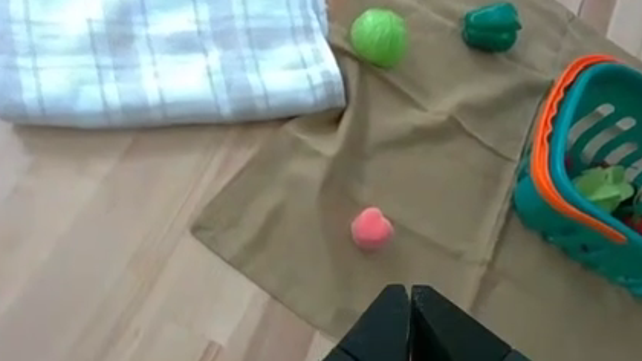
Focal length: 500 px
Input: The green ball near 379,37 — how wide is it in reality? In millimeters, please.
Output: Looks like 50 mm.
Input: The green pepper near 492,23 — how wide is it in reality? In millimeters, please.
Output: Looks like 55 mm.
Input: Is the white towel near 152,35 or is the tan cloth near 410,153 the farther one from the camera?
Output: The tan cloth is more distant.
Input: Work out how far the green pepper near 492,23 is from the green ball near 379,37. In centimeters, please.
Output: It's about 12.6 cm.
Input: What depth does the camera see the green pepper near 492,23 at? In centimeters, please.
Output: Somewhere near 48.0 cm.
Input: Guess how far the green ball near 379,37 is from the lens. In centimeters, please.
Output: It's roughly 43.0 cm from the lens.
